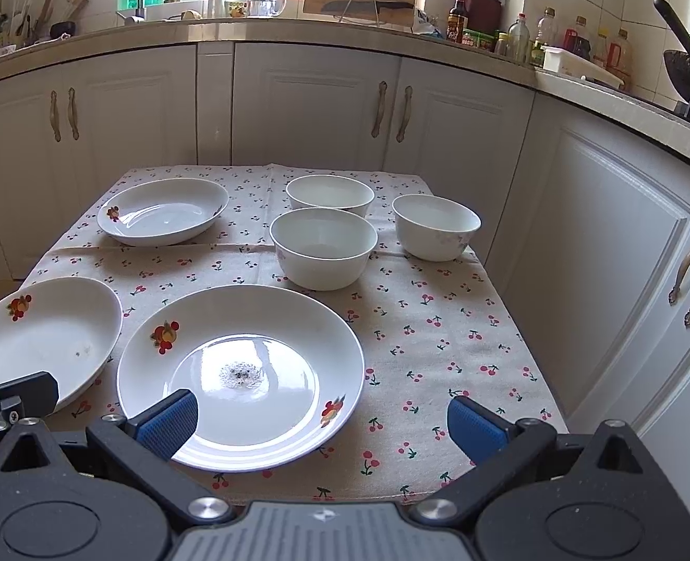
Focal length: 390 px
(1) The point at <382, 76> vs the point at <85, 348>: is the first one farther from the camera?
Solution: yep
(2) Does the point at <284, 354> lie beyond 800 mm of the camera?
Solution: nope
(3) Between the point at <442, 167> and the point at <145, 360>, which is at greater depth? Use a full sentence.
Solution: Out of the point at <442, 167> and the point at <145, 360>, the one further from the camera is the point at <442, 167>.
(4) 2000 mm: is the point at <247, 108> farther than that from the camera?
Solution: nope
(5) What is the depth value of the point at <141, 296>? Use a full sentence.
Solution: The z-distance from the camera to the point at <141, 296> is 356 mm.
